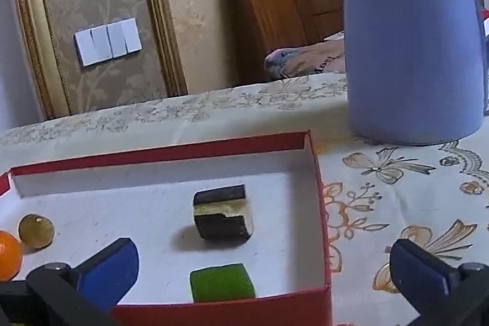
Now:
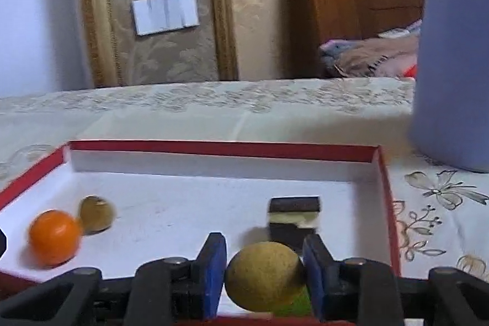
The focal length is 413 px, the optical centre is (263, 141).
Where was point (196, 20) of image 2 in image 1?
[139, 45]
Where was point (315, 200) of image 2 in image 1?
[241, 188]
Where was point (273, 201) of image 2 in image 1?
[198, 195]
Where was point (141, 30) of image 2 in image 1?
[86, 61]
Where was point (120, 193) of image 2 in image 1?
[61, 211]
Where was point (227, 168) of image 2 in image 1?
[161, 174]
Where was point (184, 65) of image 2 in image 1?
[132, 91]
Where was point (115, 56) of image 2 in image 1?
[63, 89]
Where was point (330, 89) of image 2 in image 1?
[269, 91]
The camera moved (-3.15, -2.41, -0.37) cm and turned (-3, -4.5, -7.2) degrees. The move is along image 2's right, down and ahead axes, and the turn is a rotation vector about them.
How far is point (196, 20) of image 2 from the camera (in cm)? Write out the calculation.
In image 1: (139, 45)
Lens distortion: too large to triangulate
Estimated depth ≈ 106.6 cm
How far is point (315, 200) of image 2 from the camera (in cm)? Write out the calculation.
In image 1: (241, 188)
Lens distortion: small
With the camera's turn undone = (241, 188) rotated by (3, 4.5, 7.2) degrees = (269, 165)
Parallax in x = 269 - 315 = -46 px
Pixels from centre = 269 - 263 = 6 px
Depth = (focal length × move right - pixels from centre × move ahead) / parallax = (413 × (-3.15) - 6 × (-0.37)) / (-46) = (-1300.95 - (-2.22)) / (-46) = -1298.73 / (-46) = 28.2 cm
